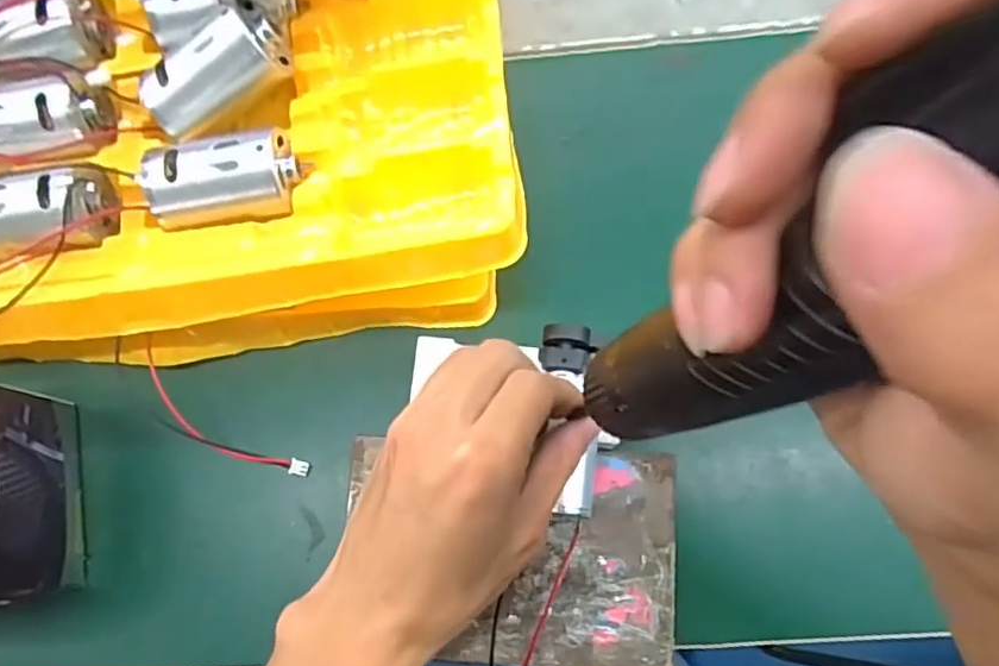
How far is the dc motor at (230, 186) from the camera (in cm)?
28.7
